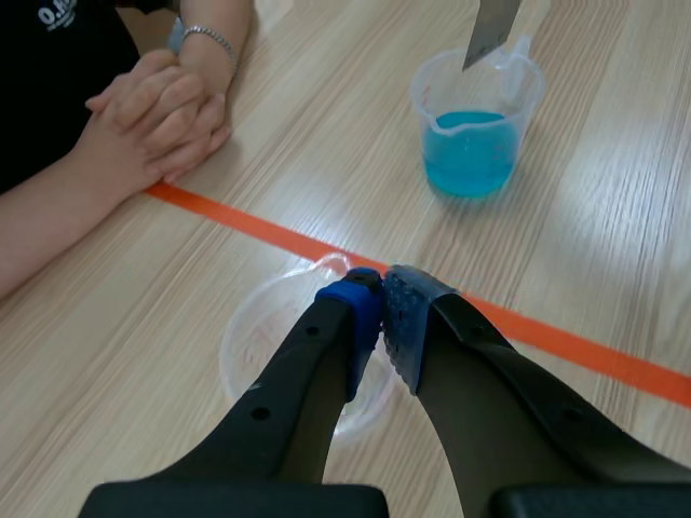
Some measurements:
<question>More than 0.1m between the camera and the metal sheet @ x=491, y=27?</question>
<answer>Yes.</answer>
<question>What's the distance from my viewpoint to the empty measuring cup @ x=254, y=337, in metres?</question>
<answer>0.244m.</answer>
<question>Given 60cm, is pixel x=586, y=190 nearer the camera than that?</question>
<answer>Yes.</answer>
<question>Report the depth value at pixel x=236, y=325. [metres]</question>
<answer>0.231m.</answer>
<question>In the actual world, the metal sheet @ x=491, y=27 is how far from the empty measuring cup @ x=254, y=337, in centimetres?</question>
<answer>24.3cm.</answer>
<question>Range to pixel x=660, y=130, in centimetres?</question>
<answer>36.2cm.</answer>
